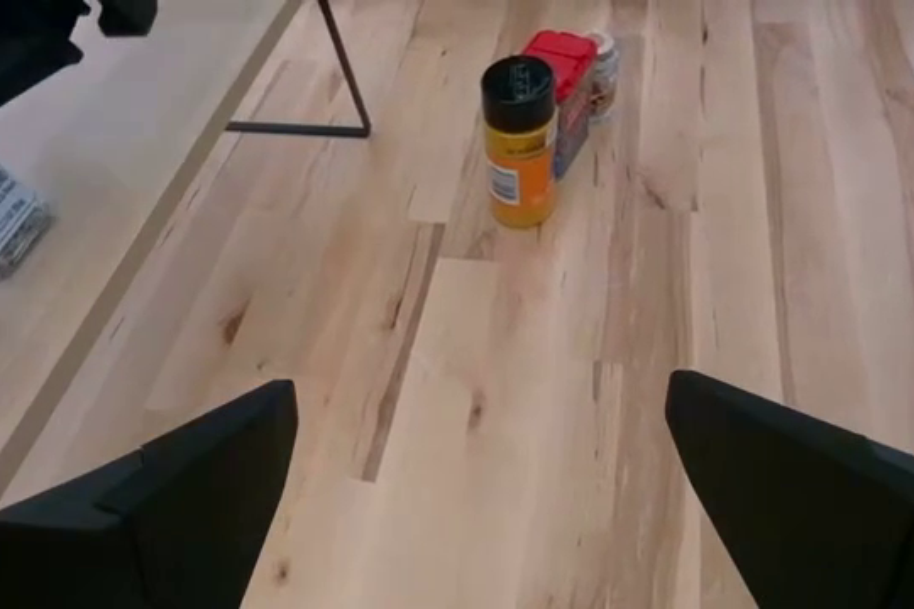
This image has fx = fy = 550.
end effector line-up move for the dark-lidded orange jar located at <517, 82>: 38 millimeters right / 72 millimeters up
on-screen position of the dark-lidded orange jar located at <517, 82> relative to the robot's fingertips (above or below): above
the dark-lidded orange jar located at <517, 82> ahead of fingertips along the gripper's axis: 250 millimeters
